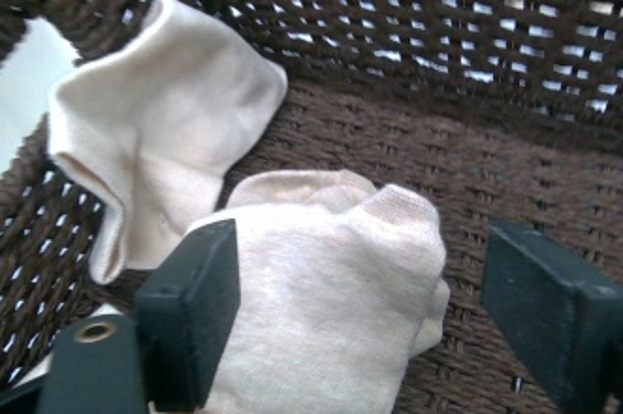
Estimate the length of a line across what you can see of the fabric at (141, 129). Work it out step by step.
Real span ~ 7.1 cm
Edges: (79, 70), (215, 201)
Span in pixels = sqrt((215 - 79)**2 + (201 - 70)**2) = 189 px
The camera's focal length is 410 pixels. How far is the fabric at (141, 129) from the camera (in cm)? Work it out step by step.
Depth = focal length * real span / span in pixels = 410 * 7.1 / 189 = 15.4 cm
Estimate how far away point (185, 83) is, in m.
0.167
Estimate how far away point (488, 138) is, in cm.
20.0
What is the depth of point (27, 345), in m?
0.157
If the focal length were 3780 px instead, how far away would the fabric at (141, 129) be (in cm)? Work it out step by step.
Depth = focal length * real span / span in pixels = 3780 * 7.1 / 189 = 142.0 cm
